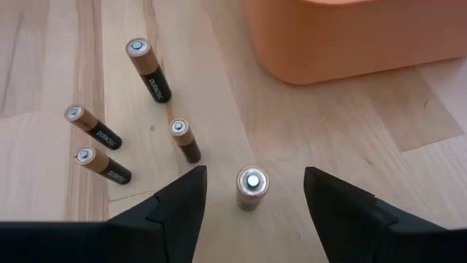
Q: If this camera image were flipped horizontally once, which side of the dark copper-top battery at 252,177 would the copper-topped dark cylindrical battery at 91,158 be on: right or left?
A: Right
Q: If the copper-topped dark cylindrical battery at 91,158 and the dark copper-top battery at 252,177 were packed in a box in reverse order from how the photo shows them, which side would the dark copper-top battery at 252,177 be on, right or left?
A: Left
